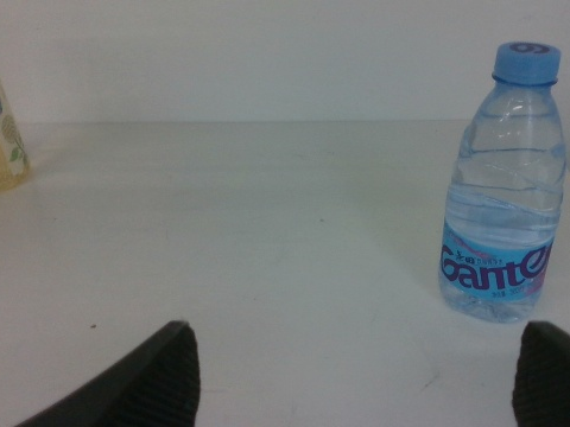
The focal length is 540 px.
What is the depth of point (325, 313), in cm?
35.2
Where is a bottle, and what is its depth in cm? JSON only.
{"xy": [510, 171], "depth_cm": 28.8}
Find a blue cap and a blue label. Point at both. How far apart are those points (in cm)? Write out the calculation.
Blue cap: at (527, 61), depth ≈ 26.1 cm
Blue label: at (499, 274), depth ≈ 31.4 cm
Difference in the image plane ≈ 11.0 cm
Depth difference = 31.4 − 26.1 = 5.3 cm
Distance = √(difference in the image plane² + depth difference²) = √(11.0² + 5.3²) = 12.2 cm
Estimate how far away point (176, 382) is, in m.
0.102
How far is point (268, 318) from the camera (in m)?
0.349
